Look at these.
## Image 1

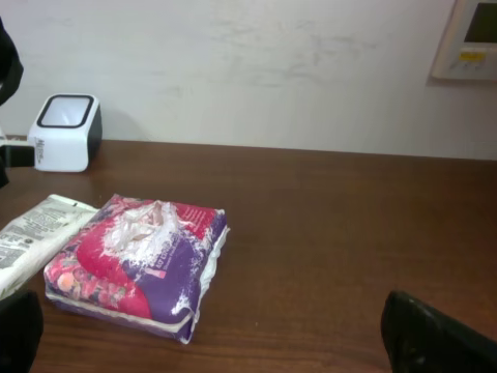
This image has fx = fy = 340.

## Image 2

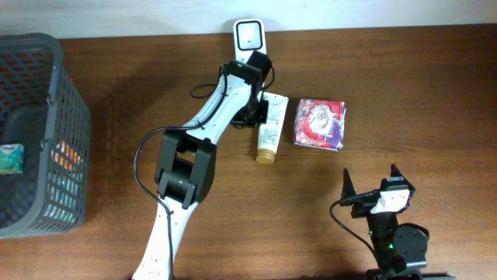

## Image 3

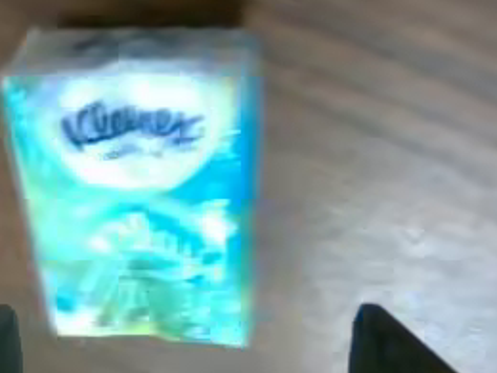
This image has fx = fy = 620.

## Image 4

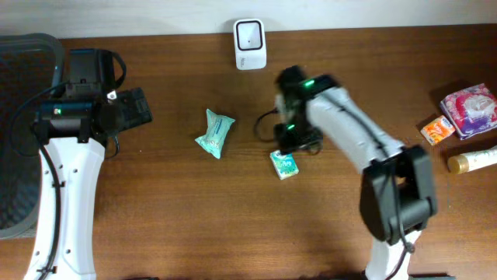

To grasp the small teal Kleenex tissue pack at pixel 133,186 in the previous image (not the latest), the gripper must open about 5.4 centimetres.
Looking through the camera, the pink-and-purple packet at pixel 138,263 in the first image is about 26.5 centimetres away.
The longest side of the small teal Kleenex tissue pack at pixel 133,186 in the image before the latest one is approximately 7.8 centimetres.
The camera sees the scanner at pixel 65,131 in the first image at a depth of 50.0 centimetres.
